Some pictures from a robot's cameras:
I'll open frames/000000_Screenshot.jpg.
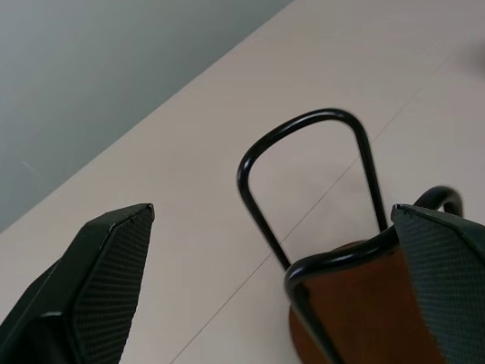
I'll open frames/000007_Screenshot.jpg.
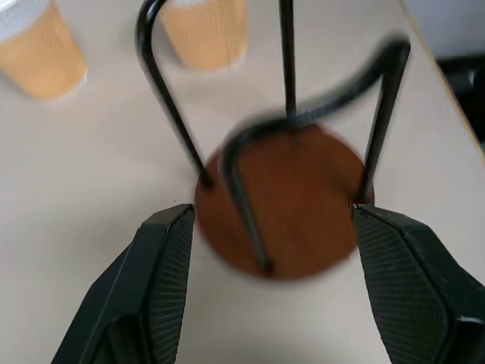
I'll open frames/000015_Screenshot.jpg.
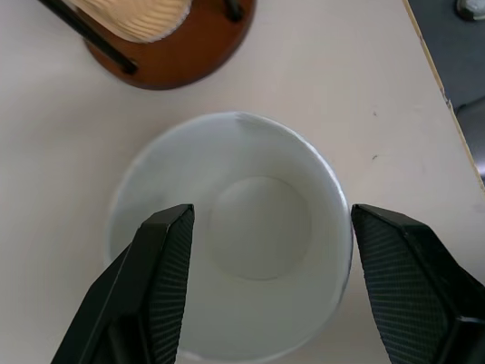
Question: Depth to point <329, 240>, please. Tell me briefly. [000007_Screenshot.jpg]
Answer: 19.8 cm or so.

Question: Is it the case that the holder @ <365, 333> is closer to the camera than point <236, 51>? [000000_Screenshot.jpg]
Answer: Yes

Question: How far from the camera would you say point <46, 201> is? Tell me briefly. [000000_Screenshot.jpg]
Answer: That's 53.5 cm.

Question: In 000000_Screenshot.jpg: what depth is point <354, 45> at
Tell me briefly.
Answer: The camera is 48.1 cm from point <354, 45>.

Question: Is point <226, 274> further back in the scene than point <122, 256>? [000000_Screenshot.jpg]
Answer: Yes

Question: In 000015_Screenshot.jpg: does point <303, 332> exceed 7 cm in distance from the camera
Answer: Yes

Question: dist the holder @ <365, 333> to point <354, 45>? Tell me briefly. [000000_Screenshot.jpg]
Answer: Approximately 39.2 cm.

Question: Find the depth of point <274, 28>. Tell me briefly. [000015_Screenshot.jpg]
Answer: Roughly 20.1 cm.

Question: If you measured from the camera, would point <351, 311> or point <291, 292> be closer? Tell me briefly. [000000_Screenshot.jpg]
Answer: Point <291, 292> is closer to the camera.

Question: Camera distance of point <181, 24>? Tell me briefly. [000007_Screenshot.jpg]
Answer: Roughly 24.9 cm from the viewpoint.

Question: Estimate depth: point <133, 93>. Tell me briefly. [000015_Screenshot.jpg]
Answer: I'd estimate 21.0 cm.

